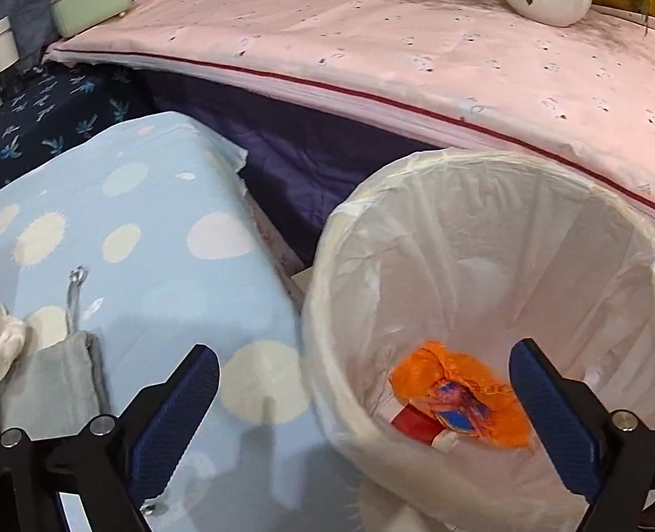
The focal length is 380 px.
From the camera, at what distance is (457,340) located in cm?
38.9

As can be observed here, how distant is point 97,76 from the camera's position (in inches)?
22.11

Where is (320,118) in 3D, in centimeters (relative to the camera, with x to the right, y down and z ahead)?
(-1.2, -21.7, 52.8)

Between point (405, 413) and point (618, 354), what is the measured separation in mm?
204

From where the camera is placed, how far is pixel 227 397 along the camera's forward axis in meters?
0.17

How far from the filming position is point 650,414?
15.1cm

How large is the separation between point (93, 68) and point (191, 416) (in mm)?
810

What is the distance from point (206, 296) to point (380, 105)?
0.672ft

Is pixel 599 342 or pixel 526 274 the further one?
pixel 526 274

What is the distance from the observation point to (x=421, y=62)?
0.31 metres

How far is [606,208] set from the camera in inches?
8.68

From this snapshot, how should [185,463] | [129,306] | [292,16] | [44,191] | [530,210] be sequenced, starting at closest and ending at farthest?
[185,463] → [129,306] → [530,210] → [44,191] → [292,16]

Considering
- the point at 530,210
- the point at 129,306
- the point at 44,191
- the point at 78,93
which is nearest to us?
the point at 129,306

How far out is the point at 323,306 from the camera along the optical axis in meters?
0.18

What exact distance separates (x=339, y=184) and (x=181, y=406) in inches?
22.63

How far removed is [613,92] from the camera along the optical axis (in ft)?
0.95

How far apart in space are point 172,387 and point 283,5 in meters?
0.60

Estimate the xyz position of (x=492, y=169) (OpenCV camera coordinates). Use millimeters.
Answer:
(124, -72, 257)

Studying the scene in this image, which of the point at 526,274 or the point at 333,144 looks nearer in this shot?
the point at 526,274

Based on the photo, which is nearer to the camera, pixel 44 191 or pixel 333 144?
pixel 44 191

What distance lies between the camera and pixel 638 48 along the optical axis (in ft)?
1.34

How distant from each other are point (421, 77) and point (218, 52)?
0.23 metres

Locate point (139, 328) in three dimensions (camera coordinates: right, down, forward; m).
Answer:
(-0.110, 0.038, 0.200)
